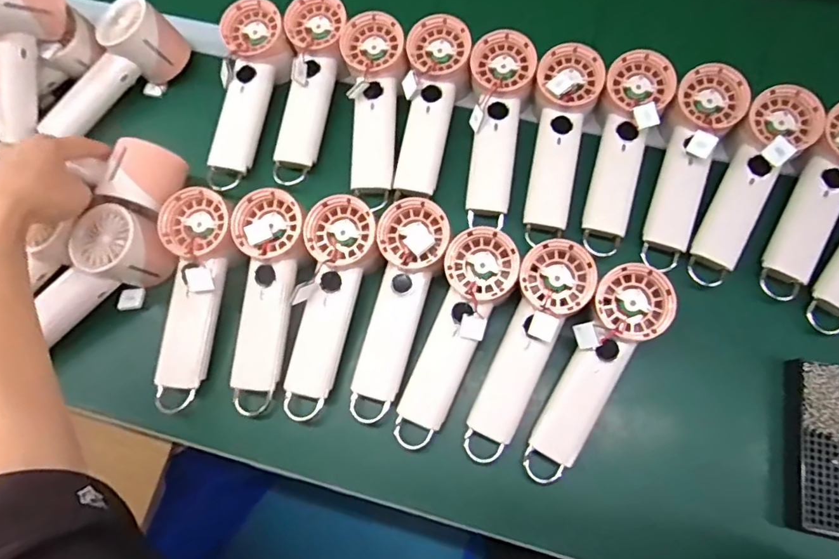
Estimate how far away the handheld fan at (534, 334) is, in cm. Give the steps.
Endpoints: (576, 242), (468, 457)
Actual size ~ 20.3 cm
Size in pixels = sqrt((576 - 468)**2 + (457 - 242)**2) = 241 px
Focal length ~ 500 px
Distance = focal length * actual size / size in pixels = 500 * 20.3 / 241 = 42.1 cm
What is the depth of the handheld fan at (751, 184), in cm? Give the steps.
Endpoints: (808, 89), (689, 274)
Actual size ~ 19.8 cm
Size in pixels = sqrt((808 - 689)**2 + (274 - 89)**2) = 220 px
Distance = focal length * actual size / size in pixels = 500 * 19.8 / 220 = 45.0 cm
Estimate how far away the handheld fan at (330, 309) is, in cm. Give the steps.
Endpoints: (340, 194), (309, 422)
Actual size ~ 20.4 cm
Size in pixels = sqrt((340 - 309)**2 + (422 - 194)**2) = 230 px
Distance = focal length * actual size / size in pixels = 500 * 20.4 / 230 = 44.3 cm
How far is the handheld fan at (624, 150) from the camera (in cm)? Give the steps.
Endpoints: (652, 50), (584, 246)
Actual size ~ 19.3 cm
Size in pixels = sqrt((652 - 584)**2 + (246 - 50)**2) = 207 px
Distance = focal length * actual size / size in pixels = 500 * 19.3 / 207 = 46.6 cm
